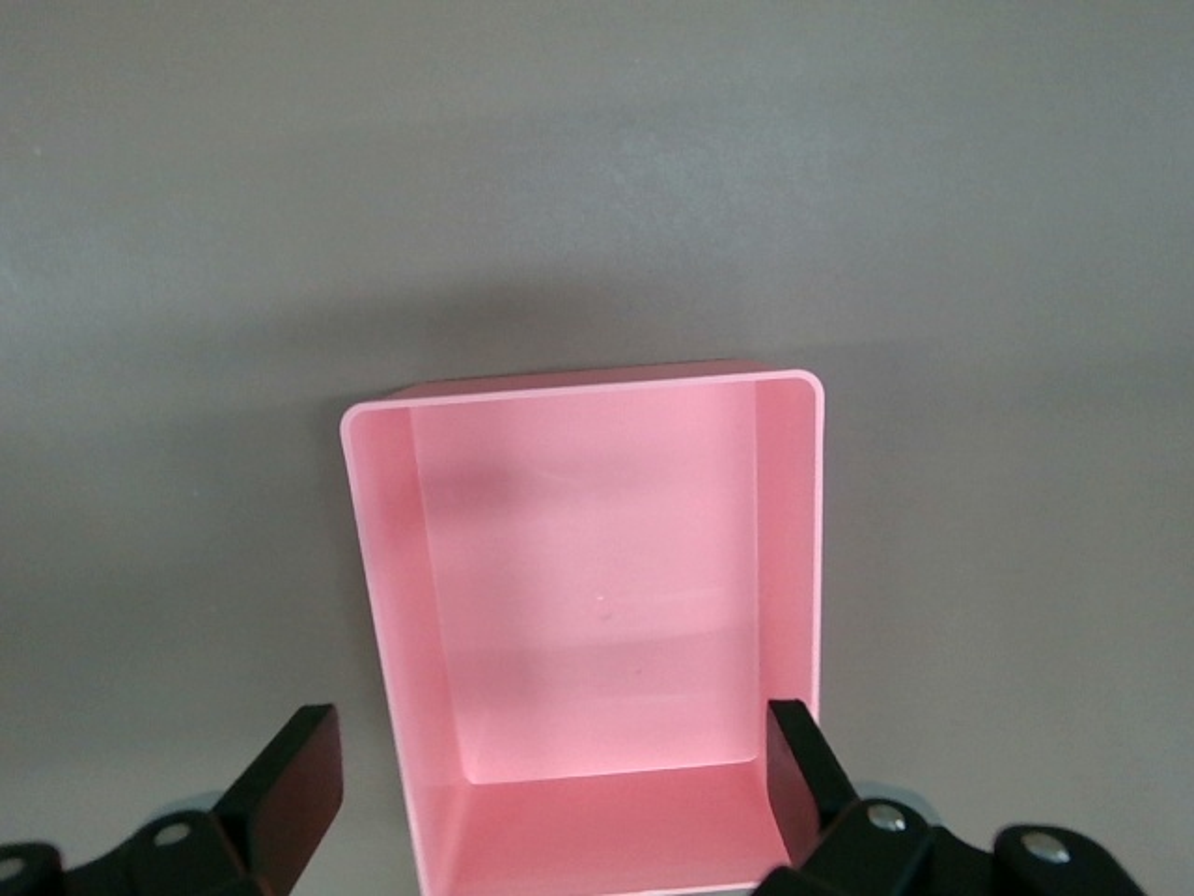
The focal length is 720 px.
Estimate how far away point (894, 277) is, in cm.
43.9
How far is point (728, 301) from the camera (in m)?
0.440
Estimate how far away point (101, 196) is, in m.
0.411
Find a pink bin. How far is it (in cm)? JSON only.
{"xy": [590, 546], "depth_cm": 48.1}
